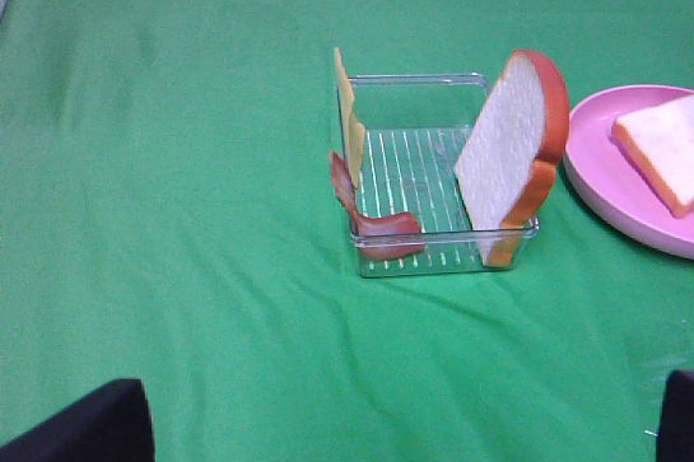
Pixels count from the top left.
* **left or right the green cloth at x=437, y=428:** Right
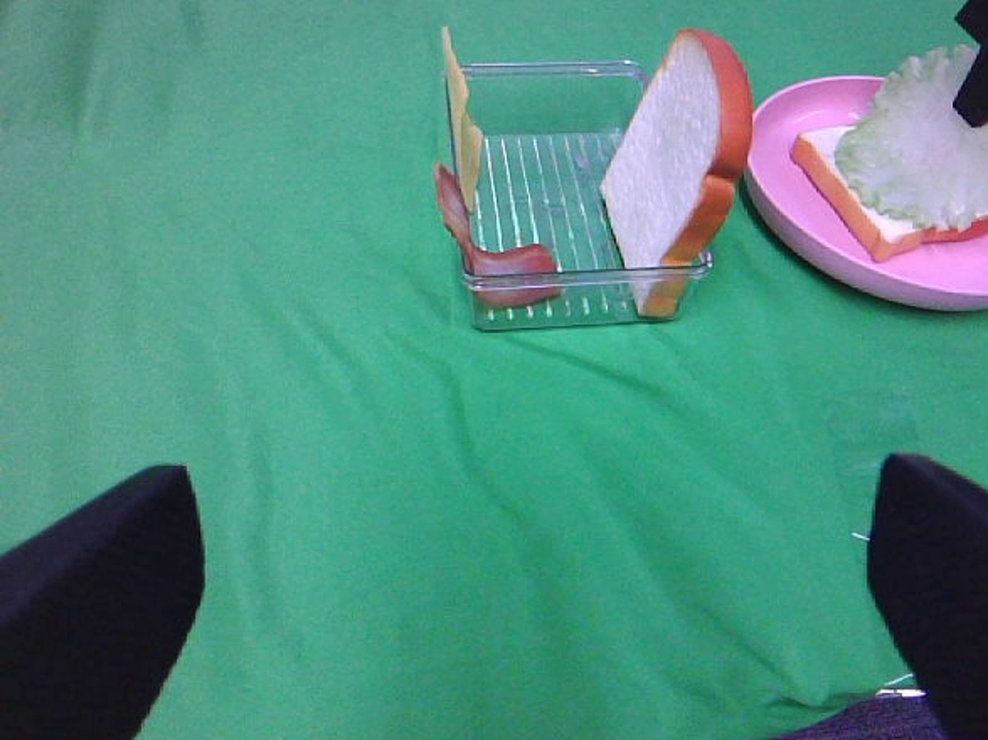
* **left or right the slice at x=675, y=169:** Right
